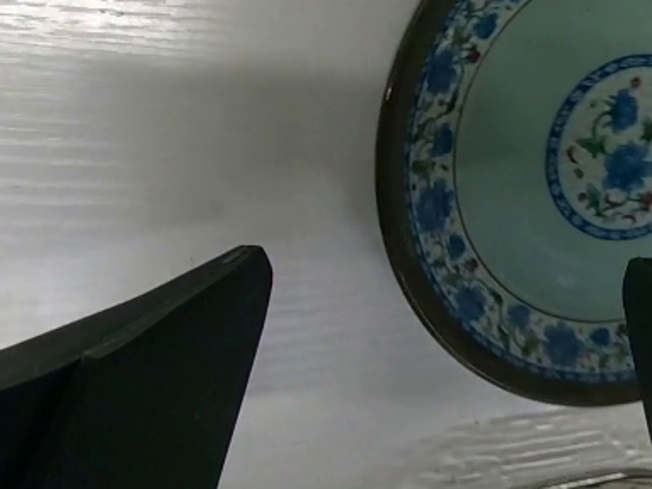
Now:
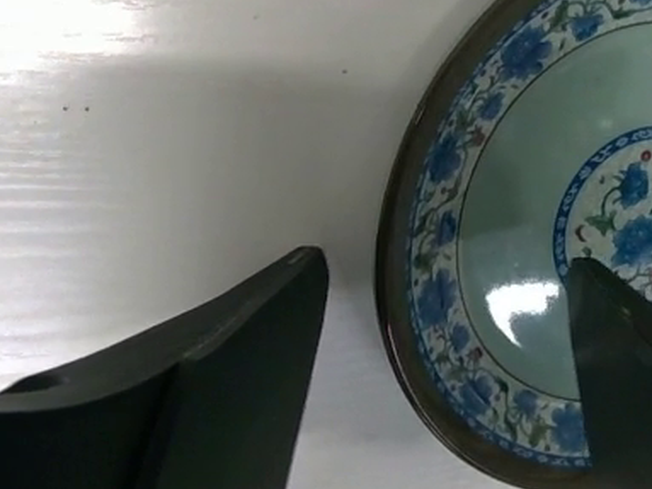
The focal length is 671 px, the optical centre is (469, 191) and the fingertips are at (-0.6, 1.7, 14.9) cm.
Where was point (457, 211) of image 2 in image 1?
[454, 124]
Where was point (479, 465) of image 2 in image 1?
[476, 370]
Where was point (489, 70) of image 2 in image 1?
out of view
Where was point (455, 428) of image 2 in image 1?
[451, 330]
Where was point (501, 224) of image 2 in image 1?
[495, 141]
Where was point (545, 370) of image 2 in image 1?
[539, 286]
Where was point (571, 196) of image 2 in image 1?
[562, 118]
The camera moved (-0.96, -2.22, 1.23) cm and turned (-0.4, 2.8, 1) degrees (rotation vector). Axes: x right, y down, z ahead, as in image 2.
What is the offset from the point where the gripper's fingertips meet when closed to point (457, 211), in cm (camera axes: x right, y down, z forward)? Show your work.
Same point in image 1: (454, 124)
Lens distortion: small
Corrected for the turn = (454, 124) rotated by (0.4, -2.8, -1) degrees = (420, 120)
Disparity in y = 120 - 211 = -91 px
Pixels from centre = 120 - 191 = -71 px
Depth = (focal length * move down - pixels from centre * move ahead) / disparity = (671 * (-2.22) - (-71) * 1.23) / (-91) = (-1489.62 - (-87.33)) / (-91) = -1402.29 / (-91) = 15.4 cm
Right of the camera = (x - centre x) * depth / focal length = (457 - 469) * 15.4 / 671 = -0.3 cm
Down from the camera = (y - centre y) * depth / focal length = (211 - 191) * 15.4 / 671 = 0.5 cm
From the fingertips = (right, down, depth) - fingertips = (-0.3, 0.5, 15.4) - (-0.6, 1.7, 14.9) = (0.3, -1.2, 0.5) cm
Between the fingers? maybe
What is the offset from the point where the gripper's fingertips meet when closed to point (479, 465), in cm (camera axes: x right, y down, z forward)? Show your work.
Same point in image 1: (476, 370)
Lens distortion: small
Corrected for the turn = (476, 370) rotated by (0.4, -2.8, -1) degrees = (446, 365)
Disparity in y = 365 - 465 = -100 px
Pixels from centre = 365 - 191 = 174 px
Depth = (focal length * move down - pixels from centre * move ahead) / disparity = (671 * (-2.22) - 174 * 1.23) / (-100) = (-1489.62 - 214.02) / (-100) = -1703.64 / (-100) = 17.0 cm
Right of the camera = (x - centre x) * depth / focal length = (479 - 469) * 17.0 / 671 = 0.3 cm
Down from the camera = (y - centre y) * depth / focal length = (465 - 191) * 17.0 / 671 = 6.9 cm
From the fingertips = (right, down, depth) - fingertips = (0.3, 6.9, 17.0) - (-0.6, 1.7, 14.9) = (0.9, 5.2, 2.1) cm
Between the fingers? no
